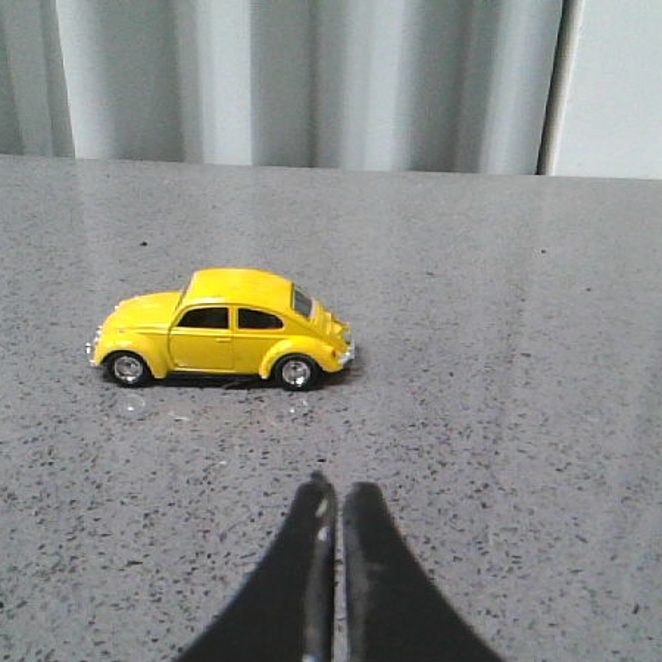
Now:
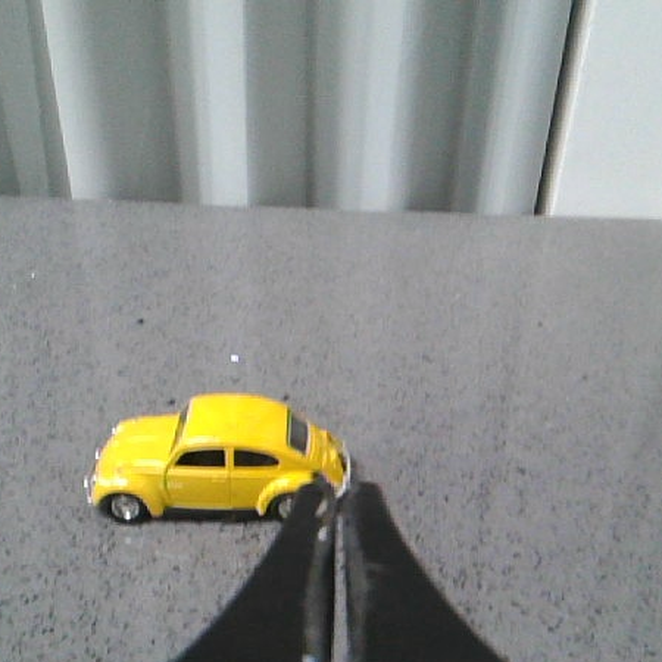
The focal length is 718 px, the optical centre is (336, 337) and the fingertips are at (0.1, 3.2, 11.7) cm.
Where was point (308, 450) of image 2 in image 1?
[312, 317]
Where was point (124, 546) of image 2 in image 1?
[126, 403]
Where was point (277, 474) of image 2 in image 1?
[281, 335]
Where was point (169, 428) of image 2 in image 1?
[173, 298]
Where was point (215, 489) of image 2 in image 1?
[219, 350]
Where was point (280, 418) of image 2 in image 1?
[284, 287]
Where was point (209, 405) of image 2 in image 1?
[212, 274]
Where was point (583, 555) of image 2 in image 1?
[589, 416]
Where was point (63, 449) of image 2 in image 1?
[66, 333]
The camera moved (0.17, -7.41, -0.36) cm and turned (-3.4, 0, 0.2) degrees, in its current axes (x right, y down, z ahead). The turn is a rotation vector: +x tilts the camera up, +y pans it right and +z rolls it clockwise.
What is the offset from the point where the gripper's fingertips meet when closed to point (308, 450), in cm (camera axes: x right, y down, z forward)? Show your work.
Same point in image 1: (312, 317)
Lens distortion: small
With the camera's turn undone = (312, 317) rotated by (3.4, 0, -0.2) degrees = (312, 274)
Disparity in y = 274 − 450 = -176 px
Pixels from centre = 274 − 337 = -63 px
Depth = (focal length × move down − pixels from centre × move ahead) / disparity = (718 × (-7.41) − (-63) × (-0.36)) / (-176) = (-5320.38 − 22.68) / (-176) = -5343.06 / (-176) = 30.4 cm
Right of the camera = (x − centre x) × depth / focal length = (308 − 336) × 30.4 / 718 = -1.2 cm
Down from the camera = (y − centre y) × depth / focal length = (450 − 337) × 30.4 / 718 = 4.8 cm
From the fingertips = (right, down, depth) − fingertips = (-1.2, 4.8, 30.4) − (0.1, 3.2, 11.7) = (-1.3, 1.6, 18.7) cm
Between the fingers? no
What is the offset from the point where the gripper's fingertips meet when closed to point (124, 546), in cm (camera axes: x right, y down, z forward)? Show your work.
Same point in image 1: (126, 403)
Lens distortion: small
With the camera's turn undone = (126, 403) rotated by (3.4, 0, -0.2) degrees = (127, 361)
Disparity in y = 361 − 546 = -185 px
Pixels from centre = 361 − 337 = 24 px
Depth = (focal length × move down − pixels from centre × move ahead) / disparity = (718 × (-7.41) − 24 × (-0.36)) / (-185) = (-5320.38 − (-8.64)) / (-185) = -5311.74 / (-185) = 28.7 cm
Right of the camera = (x − centre x) × depth / focal length = (124 − 336) × 28.7 / 718 = -8.5 cm
Down from the camera = (y − centre y) × depth / focal length = (546 − 337) × 28.7 / 718 = 8.4 cm
From the fingertips = (right, down, depth) − fingertips = (-8.5, 8.4, 28.7) − (0.1, 3.2, 11.7) = (-8.6, 5.2, 17.0) cm
Between the fingers? no
